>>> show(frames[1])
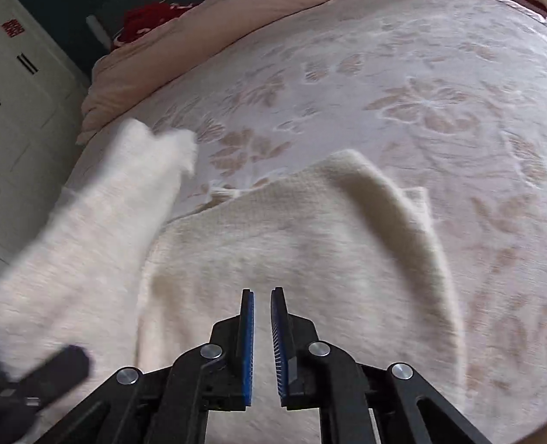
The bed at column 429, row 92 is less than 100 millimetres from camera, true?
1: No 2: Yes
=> 1: No
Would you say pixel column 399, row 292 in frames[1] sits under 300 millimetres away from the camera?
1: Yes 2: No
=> 1: Yes
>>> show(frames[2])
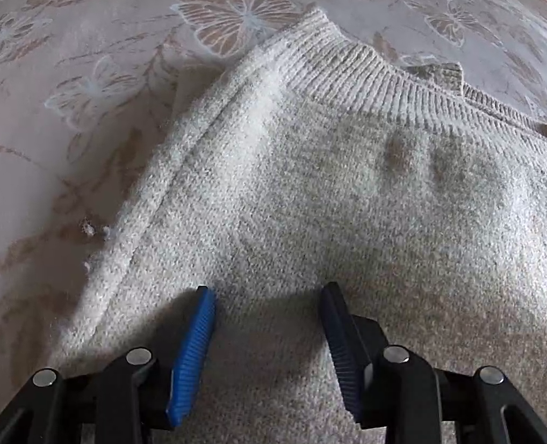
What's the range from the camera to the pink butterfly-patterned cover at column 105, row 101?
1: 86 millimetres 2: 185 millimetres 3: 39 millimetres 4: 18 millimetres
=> 2: 185 millimetres
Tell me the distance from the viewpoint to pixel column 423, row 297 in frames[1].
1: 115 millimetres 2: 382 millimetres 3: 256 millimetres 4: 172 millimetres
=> 4: 172 millimetres
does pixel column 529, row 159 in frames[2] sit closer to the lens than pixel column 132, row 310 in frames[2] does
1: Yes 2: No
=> 2: No
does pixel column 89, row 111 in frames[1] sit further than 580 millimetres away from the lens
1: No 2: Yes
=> 2: Yes
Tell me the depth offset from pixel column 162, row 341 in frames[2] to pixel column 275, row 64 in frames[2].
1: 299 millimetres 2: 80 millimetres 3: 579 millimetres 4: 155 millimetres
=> 2: 80 millimetres
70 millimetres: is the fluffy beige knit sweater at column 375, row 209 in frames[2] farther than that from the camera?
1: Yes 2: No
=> 1: Yes
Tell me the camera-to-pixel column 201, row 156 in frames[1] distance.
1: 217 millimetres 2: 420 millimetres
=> 2: 420 millimetres
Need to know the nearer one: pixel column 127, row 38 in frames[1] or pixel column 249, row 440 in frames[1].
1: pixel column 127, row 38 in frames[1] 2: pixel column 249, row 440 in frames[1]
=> 2: pixel column 249, row 440 in frames[1]
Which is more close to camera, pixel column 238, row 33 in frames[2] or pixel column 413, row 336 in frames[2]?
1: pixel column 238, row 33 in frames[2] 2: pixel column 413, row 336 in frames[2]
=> 2: pixel column 413, row 336 in frames[2]
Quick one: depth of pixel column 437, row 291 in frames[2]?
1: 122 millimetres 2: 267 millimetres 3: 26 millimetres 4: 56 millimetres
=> 1: 122 millimetres
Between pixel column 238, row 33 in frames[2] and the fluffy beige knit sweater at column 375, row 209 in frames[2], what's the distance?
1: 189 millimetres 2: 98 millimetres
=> 1: 189 millimetres
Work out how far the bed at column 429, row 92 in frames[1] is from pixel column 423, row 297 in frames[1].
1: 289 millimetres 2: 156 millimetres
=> 1: 289 millimetres
